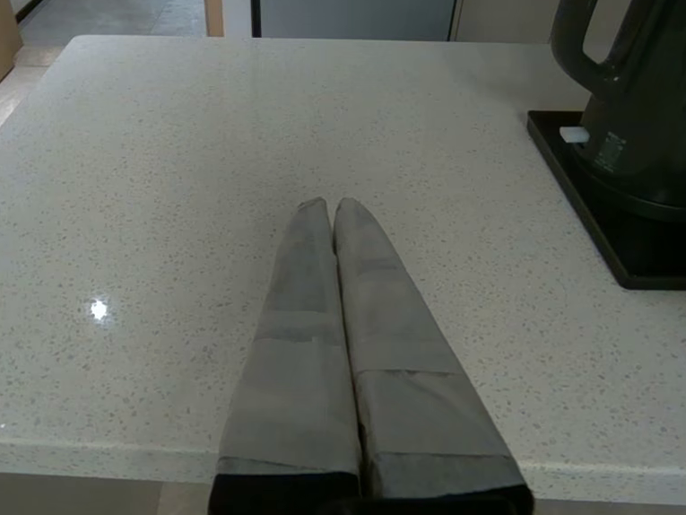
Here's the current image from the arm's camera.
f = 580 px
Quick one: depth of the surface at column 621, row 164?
Close to 19.6 in.
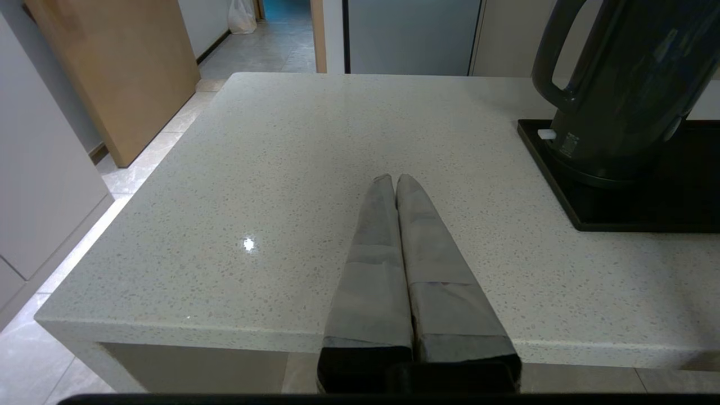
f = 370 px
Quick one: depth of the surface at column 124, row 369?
Close to 15.5 in.
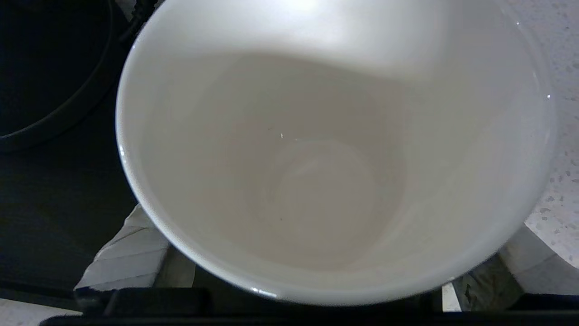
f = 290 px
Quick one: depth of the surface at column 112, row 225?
Close to 6.5 in.
